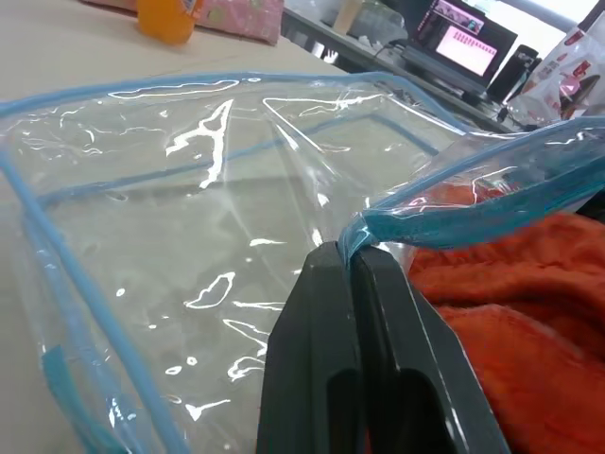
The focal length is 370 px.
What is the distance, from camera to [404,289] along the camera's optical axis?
7.1 cm

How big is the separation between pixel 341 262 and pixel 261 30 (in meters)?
0.52

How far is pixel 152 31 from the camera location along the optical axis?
1.187ft

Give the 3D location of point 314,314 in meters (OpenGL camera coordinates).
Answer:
(0.002, -0.015, -0.064)

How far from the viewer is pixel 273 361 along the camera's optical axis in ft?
0.21

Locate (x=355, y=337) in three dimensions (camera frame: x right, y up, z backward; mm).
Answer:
(9, -18, -61)

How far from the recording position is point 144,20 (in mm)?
367

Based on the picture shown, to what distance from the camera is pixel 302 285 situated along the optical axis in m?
0.07

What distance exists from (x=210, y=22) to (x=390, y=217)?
453 mm

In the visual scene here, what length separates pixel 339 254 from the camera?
0.08 metres

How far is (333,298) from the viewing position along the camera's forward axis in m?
0.07

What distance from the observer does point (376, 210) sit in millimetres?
91

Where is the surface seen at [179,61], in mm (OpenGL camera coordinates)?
(-113, 153, -338)

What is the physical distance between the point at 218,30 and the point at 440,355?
1.626 ft

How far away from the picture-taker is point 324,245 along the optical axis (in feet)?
0.28
